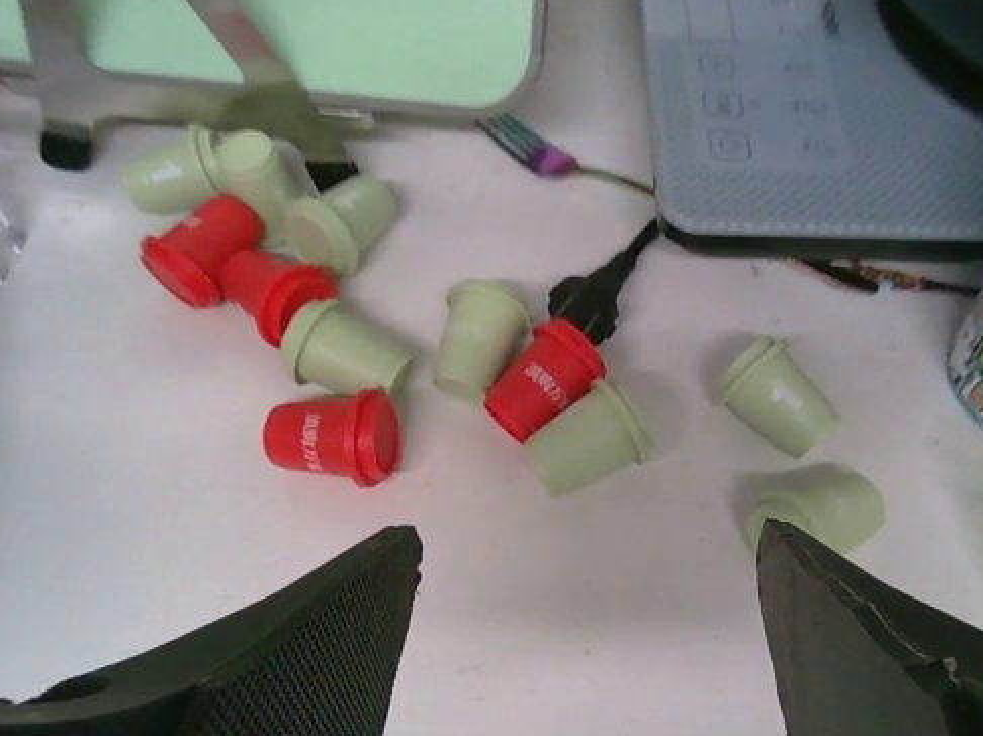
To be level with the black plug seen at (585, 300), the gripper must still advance 0.171 m.
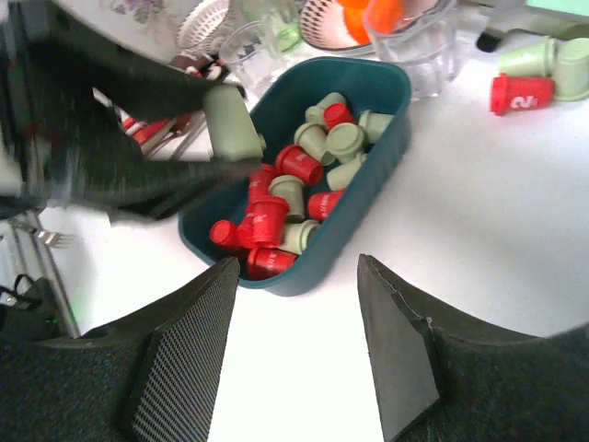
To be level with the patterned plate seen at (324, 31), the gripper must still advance 0.436 m.
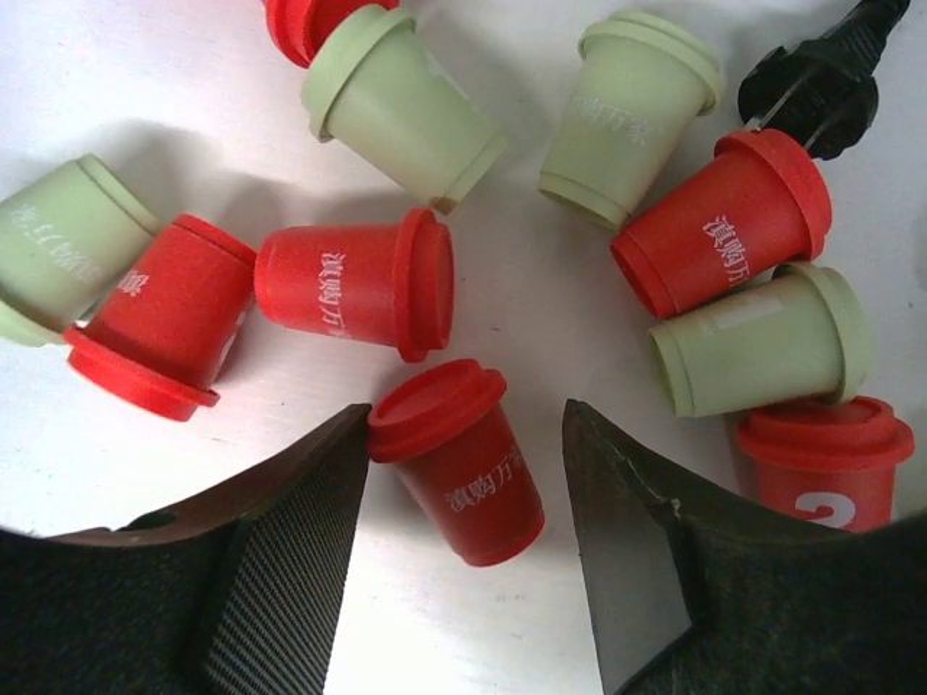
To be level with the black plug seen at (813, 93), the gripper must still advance 0.050 m.
